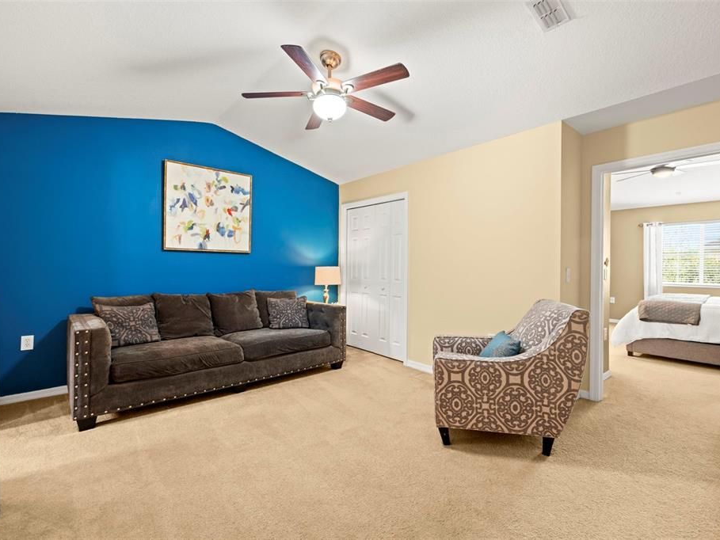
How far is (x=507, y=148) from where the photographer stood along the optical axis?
11.1 ft

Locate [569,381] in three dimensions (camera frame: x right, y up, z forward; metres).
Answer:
(1.21, -0.64, 2.15)

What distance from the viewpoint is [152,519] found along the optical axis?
1.67 metres

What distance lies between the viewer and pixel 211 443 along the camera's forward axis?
2378 millimetres

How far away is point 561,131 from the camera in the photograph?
3060mm

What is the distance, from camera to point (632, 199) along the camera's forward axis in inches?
263

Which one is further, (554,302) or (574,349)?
(554,302)

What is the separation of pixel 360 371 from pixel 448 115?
268cm

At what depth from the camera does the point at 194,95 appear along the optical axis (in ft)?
10.7

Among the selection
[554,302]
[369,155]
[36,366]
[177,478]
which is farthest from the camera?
[369,155]

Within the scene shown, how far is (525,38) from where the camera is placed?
2279 mm

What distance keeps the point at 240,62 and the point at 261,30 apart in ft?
1.40

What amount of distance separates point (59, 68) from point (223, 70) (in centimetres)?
106

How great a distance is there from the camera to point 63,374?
10.8 ft

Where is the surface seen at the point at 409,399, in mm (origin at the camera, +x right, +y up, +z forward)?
(426, -1105, 3176)

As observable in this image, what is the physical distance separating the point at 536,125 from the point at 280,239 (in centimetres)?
304

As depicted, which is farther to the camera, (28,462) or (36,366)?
(36,366)

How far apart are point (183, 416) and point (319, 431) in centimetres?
109

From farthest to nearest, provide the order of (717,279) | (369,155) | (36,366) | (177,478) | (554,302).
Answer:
(717,279), (369,155), (36,366), (554,302), (177,478)

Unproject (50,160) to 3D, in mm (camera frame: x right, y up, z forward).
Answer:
(-2684, 951, 3208)

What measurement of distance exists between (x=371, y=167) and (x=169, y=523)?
3.90 m

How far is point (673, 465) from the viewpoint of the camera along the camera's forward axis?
2170 mm

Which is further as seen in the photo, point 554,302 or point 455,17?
point 554,302
